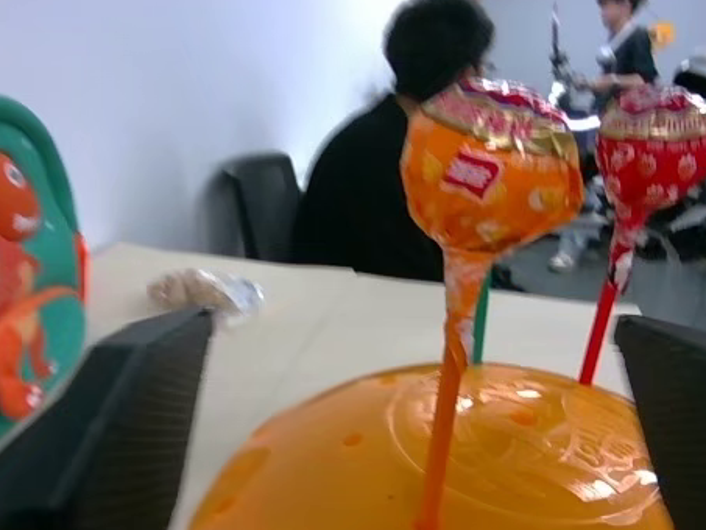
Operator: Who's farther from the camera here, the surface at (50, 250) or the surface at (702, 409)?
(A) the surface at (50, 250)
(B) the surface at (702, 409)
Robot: A
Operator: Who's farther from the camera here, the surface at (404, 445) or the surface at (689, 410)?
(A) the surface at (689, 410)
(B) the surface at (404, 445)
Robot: B
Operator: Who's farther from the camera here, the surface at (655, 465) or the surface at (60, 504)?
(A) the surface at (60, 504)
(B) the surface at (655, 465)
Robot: B
